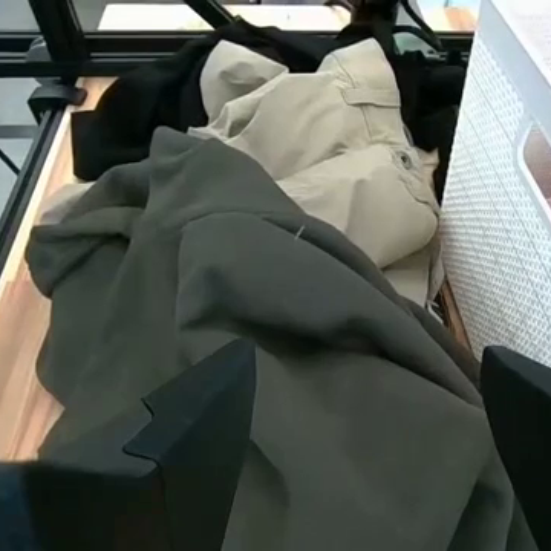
<question>is the cloth @ (185,265) more right than the gripper fingers
A: No
B: Yes</question>
<answer>A</answer>
<question>How far does the hand need to go straight ahead to be even with the cloth @ (185,265)?
A: 30 in
B: 6 in
C: 18 in
D: 11 in</question>
<answer>B</answer>
